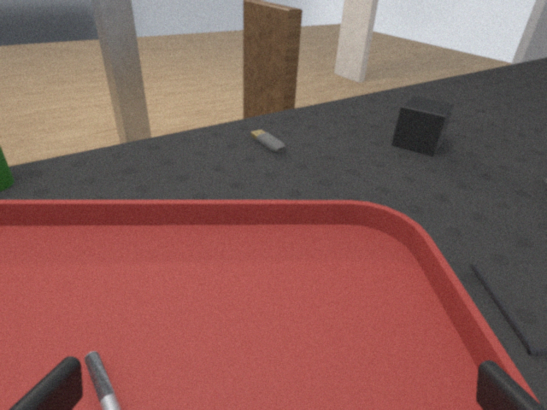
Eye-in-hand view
Operator: nearest to the jaws — the spot at pixel <442, 272> or the tray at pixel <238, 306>?
Robot: The tray
Operator: Quick one: depth of the cube? Roughly is fine.
Robot: About 34 cm
Operator: Tell me the sideways distance I'd have to cover to line up with the bolt. Roughly is fine.
Robot: Left by 7 cm
